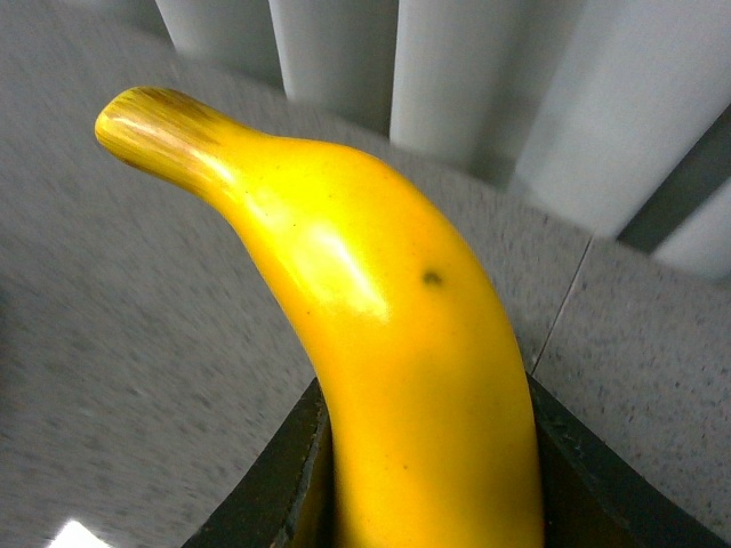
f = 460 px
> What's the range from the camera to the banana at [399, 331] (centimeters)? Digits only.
6.8
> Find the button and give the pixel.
No button in view
